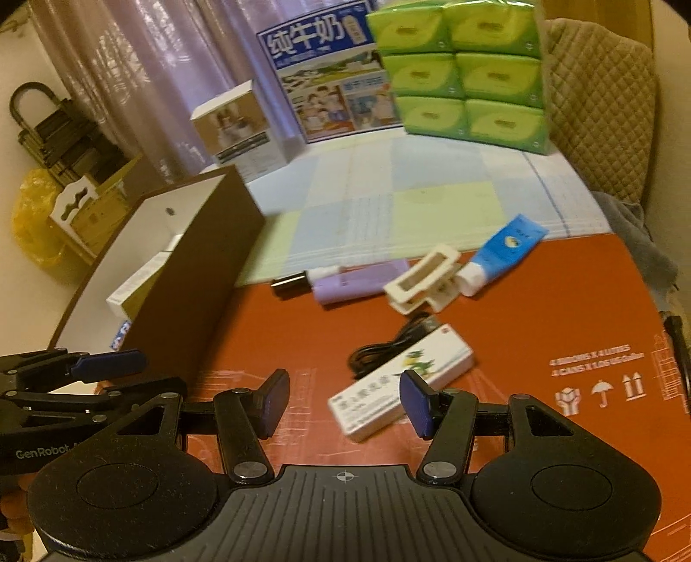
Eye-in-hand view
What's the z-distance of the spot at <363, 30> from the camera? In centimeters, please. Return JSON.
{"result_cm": 41.7}
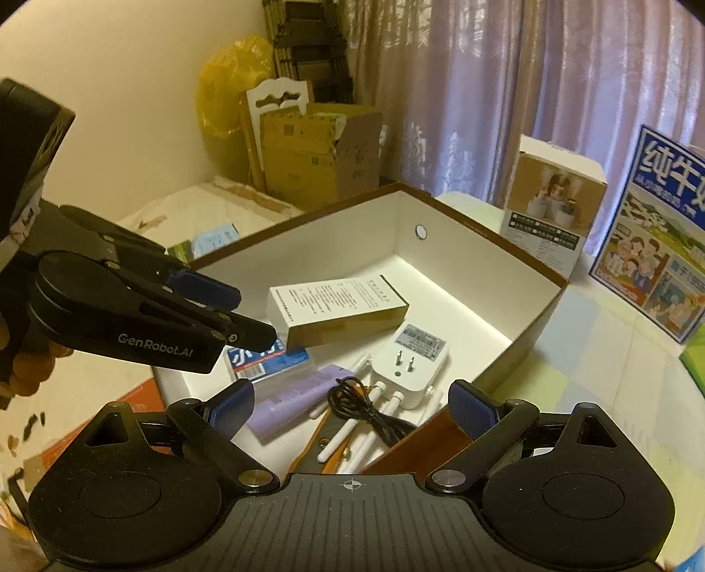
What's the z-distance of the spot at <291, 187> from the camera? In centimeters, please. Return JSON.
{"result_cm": 119.4}
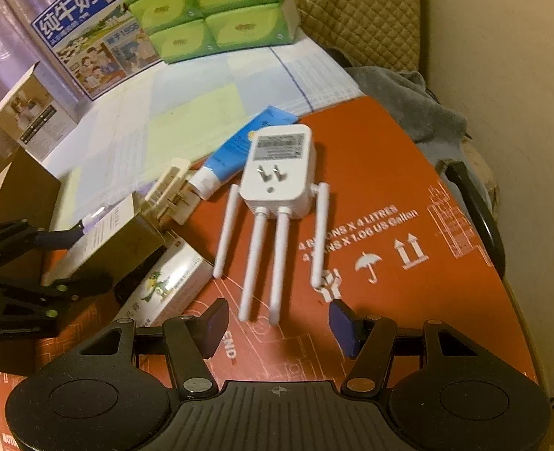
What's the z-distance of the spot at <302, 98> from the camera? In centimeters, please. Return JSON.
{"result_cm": 31.8}
